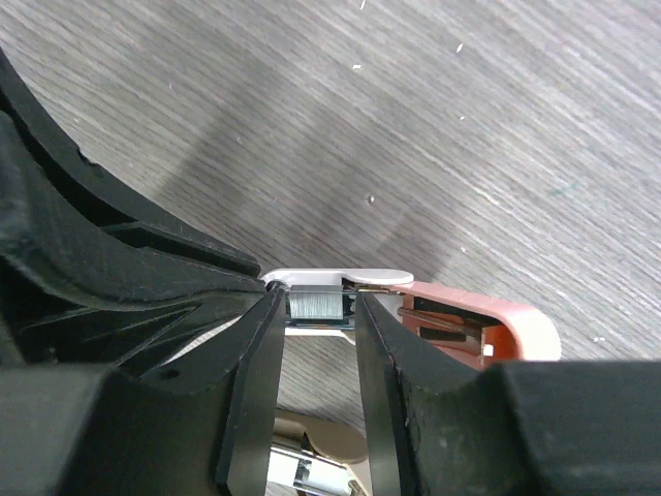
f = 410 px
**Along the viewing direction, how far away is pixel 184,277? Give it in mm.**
109 millimeters

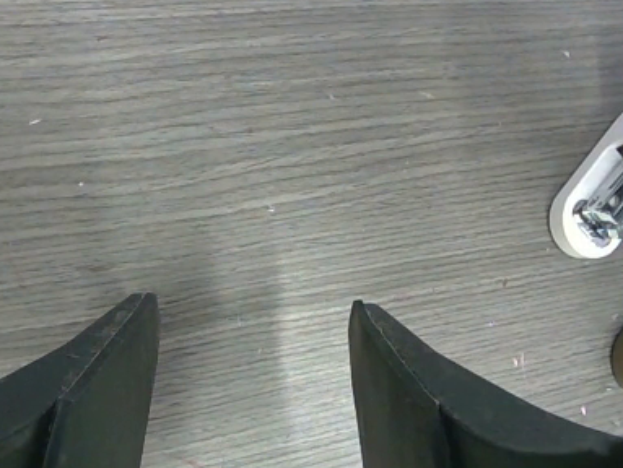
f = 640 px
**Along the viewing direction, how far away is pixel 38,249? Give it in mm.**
177 millimeters

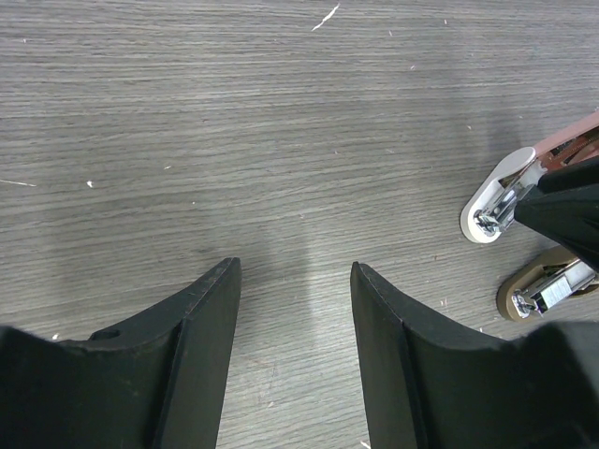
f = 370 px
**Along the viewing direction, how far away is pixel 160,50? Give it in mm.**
188 millimeters

